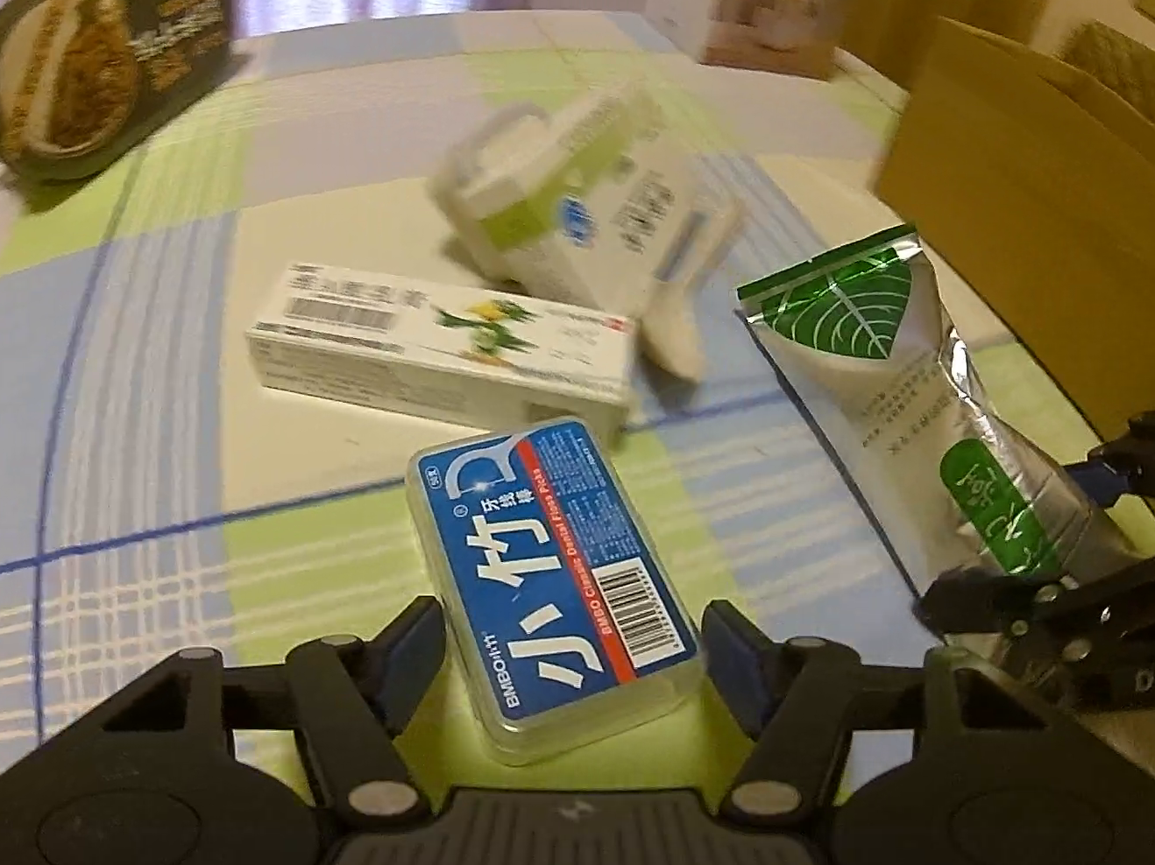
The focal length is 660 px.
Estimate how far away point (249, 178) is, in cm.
28.7
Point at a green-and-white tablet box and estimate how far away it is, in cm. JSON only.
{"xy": [588, 193], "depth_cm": 22.1}
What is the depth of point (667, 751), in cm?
16.0
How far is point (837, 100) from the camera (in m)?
0.457
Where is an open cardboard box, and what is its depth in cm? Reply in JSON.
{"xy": [1069, 210], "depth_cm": 23.8}
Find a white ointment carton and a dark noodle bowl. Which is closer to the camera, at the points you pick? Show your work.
White ointment carton: at (430, 341), depth ≈ 19.9 cm
Dark noodle bowl: at (96, 53), depth ≈ 24.1 cm
Compare the depths: 19.9 < 24.1
Answer: white ointment carton
